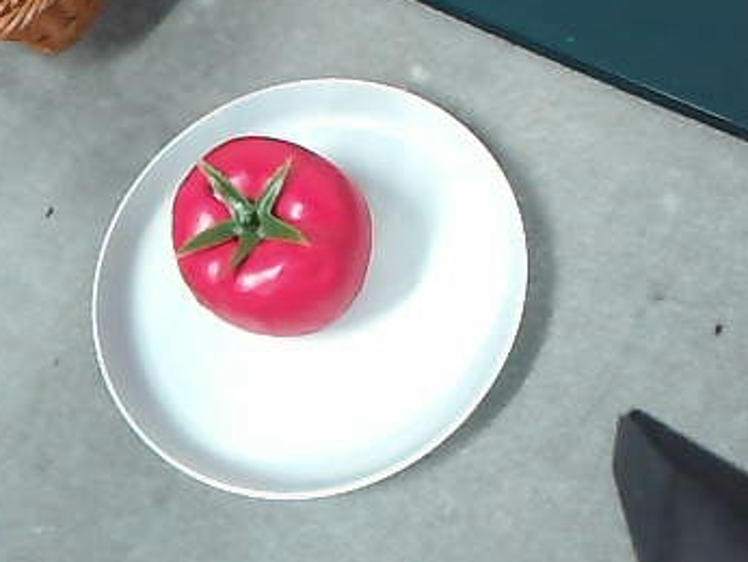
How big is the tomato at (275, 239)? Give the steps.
True span ≈ 8.3 cm
Edges: (177, 190), (361, 282)
Span in pixels = √((361 − 177)² + (282 − 190)²) = 206 px
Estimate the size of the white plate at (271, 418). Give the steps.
True span ≈ 18.4 cm
Edges: (94, 289), (524, 289)
Span in pixels = 524 − 94 = 430 px
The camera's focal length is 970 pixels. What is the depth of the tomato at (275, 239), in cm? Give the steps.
Depth = focal length × true span / span in pixels = 970 × 8.3 / 206 = 39.1 cm
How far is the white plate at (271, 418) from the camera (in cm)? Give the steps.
Depth = focal length × true span / span in pixels = 970 × 18.4 / 430 = 41.5 cm
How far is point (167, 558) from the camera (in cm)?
38.5
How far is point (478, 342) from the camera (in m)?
0.383
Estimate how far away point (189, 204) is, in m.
0.389
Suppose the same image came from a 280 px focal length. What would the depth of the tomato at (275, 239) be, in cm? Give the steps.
Depth = focal length × true span / span in pixels = 280 × 8.3 / 206 = 11.3 cm
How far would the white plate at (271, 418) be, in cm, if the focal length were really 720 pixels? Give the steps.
Depth = focal length × true span / span in pixels = 720 × 18.4 / 430 = 30.8 cm
